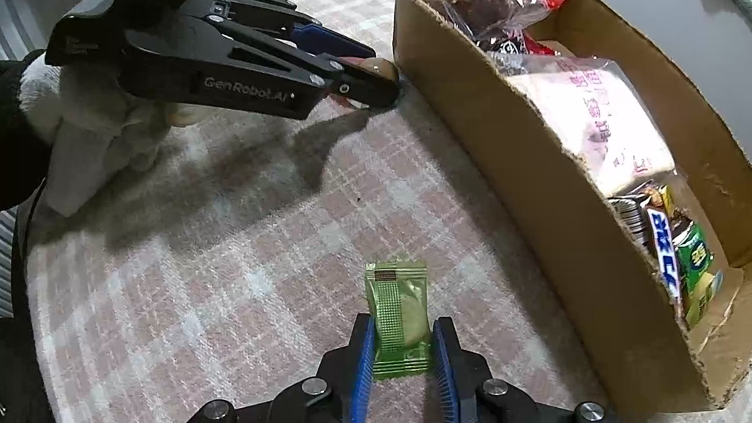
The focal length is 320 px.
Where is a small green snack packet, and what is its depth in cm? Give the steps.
Location: (398, 316)
Endpoints: (394, 260), (404, 375)
Apparent span = sqrt((404 - 394)^2 + (375 - 260)^2) = 115 px
Physical span: about 4.9 cm
Distance from the camera = focal length * physical span / apparent span = 320 * 4.9 / 115 = 13.6 cm
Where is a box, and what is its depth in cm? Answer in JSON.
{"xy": [503, 123], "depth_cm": 12.5}
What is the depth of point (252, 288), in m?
0.13
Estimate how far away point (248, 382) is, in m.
0.11
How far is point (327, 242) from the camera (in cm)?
14.3
